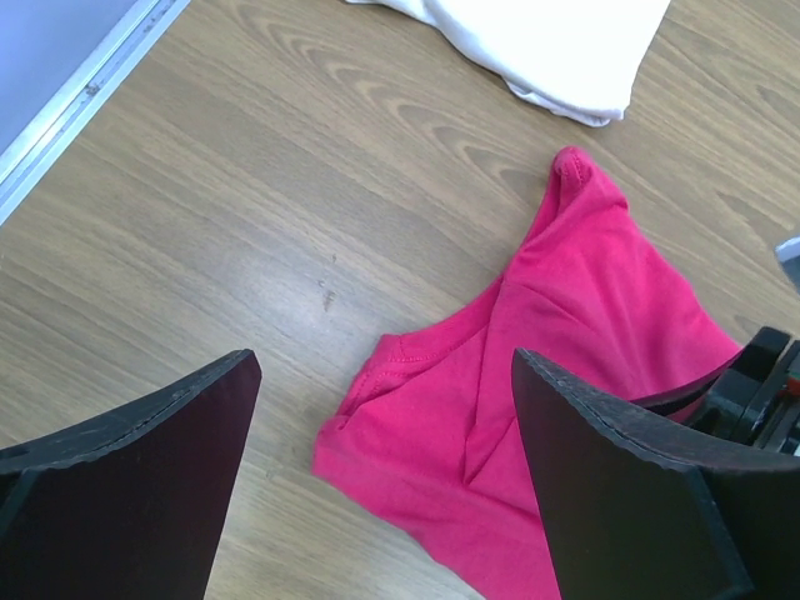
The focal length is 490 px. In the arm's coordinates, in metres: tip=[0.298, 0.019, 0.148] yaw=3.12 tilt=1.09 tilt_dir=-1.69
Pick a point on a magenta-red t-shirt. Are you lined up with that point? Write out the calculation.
Magenta-red t-shirt: pixel (420, 444)
Going straight down, the gripper lands at: (356, 379)
Gap right in the picture ≈ 0.035 m
Gap up in the picture ≈ -0.035 m
Picture right, in the arm's axes = (cos(yaw), sin(yaw)) = (cos(3.12), sin(3.12)) = (-1.000, 0.022)
Picture up, in the arm's axes = (-sin(yaw), cos(yaw)) = (-0.022, -1.000)
Move = gap right × picture right + gap up × picture up = 0.035 × (-1.000, 0.022) + (-0.035) × (-0.022, -1.000) = (-0.034, 0.036) m
New position = tip + move = (0.298, 0.019) + (-0.034, 0.036) = (0.264, 0.055) m
Distance to move = √((-0.034)² + 0.036²) = 0.050 m
Lined up (within 0.02 m)? 0.050 ≥ 0.02, so no
